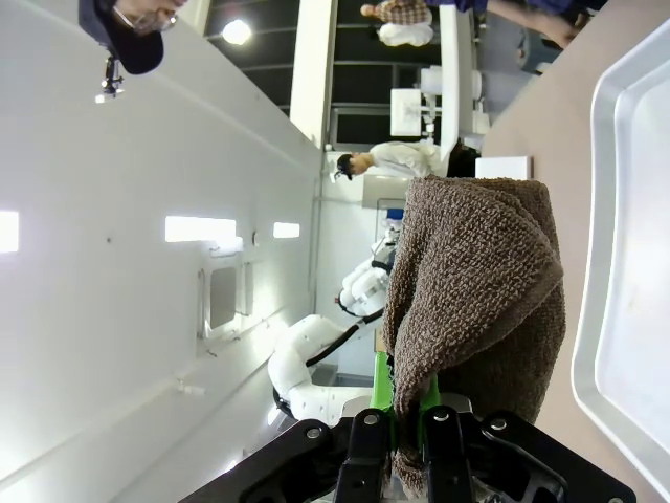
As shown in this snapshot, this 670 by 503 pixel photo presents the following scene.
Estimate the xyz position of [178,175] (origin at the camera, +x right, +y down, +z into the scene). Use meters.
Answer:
(-1.085, -0.629, 2.561)

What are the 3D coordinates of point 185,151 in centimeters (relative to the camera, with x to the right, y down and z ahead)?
(-106.1, -82.5, 261.6)

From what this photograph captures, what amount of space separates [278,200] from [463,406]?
14.581 ft

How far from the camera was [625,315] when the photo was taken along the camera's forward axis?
297 mm

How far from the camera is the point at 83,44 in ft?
4.982

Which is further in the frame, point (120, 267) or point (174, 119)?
point (174, 119)

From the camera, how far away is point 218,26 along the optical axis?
17.519 feet

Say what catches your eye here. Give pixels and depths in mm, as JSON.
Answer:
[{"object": "folded brown towel", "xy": [477, 304], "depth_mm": 103}]

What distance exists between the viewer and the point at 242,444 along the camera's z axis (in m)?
3.586

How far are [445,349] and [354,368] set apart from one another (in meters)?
5.617

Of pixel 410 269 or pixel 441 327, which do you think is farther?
pixel 410 269

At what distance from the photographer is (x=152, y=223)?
2317mm

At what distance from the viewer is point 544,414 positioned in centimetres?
46.1

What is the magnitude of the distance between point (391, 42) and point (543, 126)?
4.670 meters

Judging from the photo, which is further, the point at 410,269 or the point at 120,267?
the point at 120,267

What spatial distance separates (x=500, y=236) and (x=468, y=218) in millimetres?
12

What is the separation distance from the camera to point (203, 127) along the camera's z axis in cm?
282.1

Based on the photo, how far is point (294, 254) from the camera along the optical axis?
4992mm
